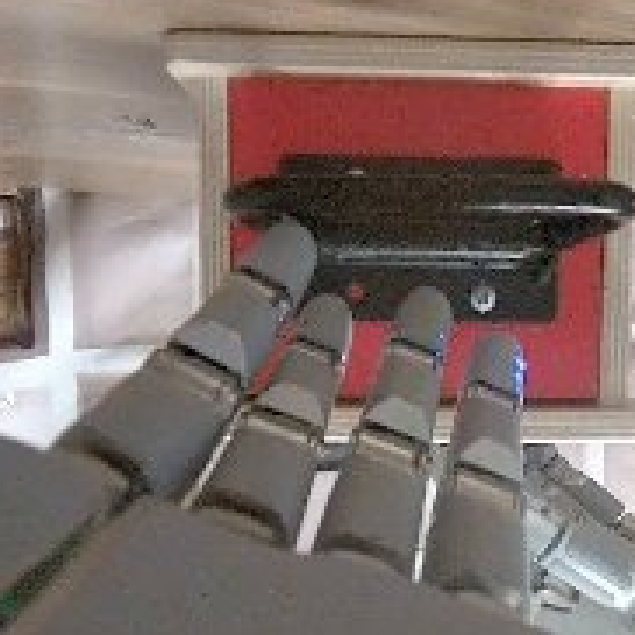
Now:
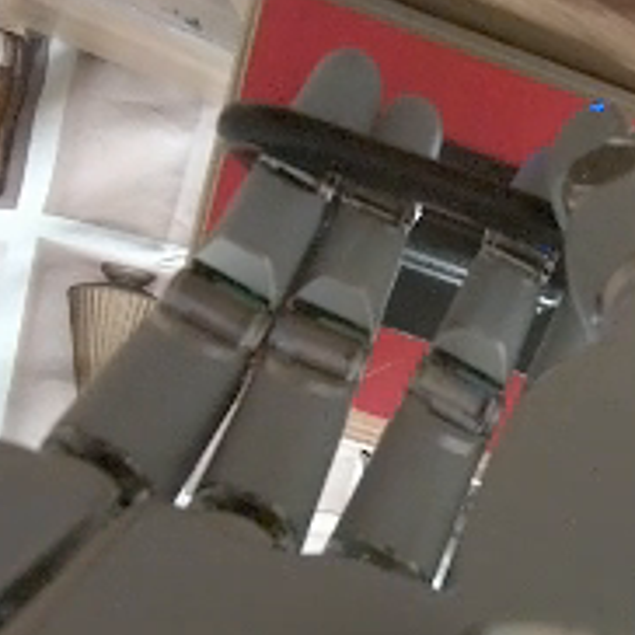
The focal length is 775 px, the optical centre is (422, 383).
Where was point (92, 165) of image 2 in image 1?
[107, 292]
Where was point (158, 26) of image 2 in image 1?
[122, 138]
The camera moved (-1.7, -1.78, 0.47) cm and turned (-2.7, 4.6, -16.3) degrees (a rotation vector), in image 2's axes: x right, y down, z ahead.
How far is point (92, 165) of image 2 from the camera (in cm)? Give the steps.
In image 1: (107, 292)
Lens distortion: small, but non-square pixels can throw off triangulation
Estimated depth ≈ 60.0 cm
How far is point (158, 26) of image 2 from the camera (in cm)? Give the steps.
In image 1: (122, 138)
Lens distortion: small, but non-square pixels can throw off triangulation
Estimated depth ≈ 37.3 cm
